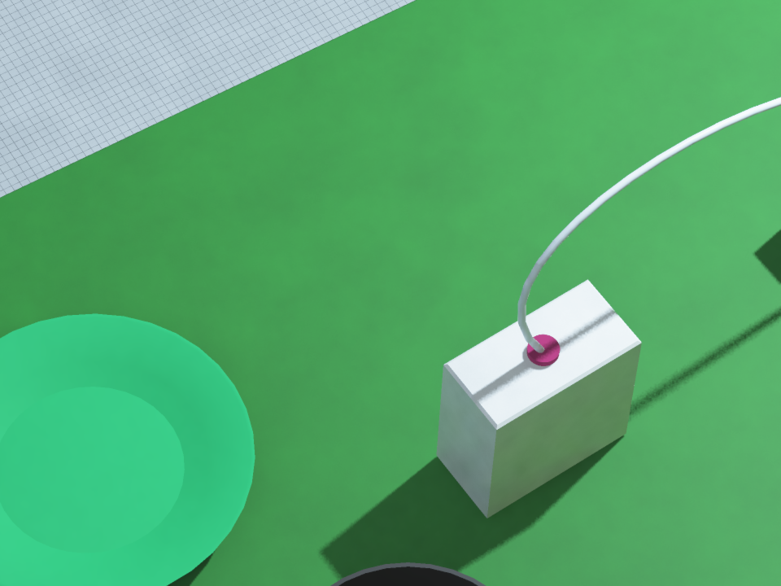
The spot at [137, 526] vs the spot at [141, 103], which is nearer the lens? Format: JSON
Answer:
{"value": "spot at [137, 526]"}
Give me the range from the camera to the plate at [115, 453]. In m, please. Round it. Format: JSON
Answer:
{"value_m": 2.3}
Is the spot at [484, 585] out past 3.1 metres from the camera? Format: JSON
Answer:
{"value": false}
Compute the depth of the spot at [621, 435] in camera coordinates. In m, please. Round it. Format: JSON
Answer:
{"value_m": 2.3}
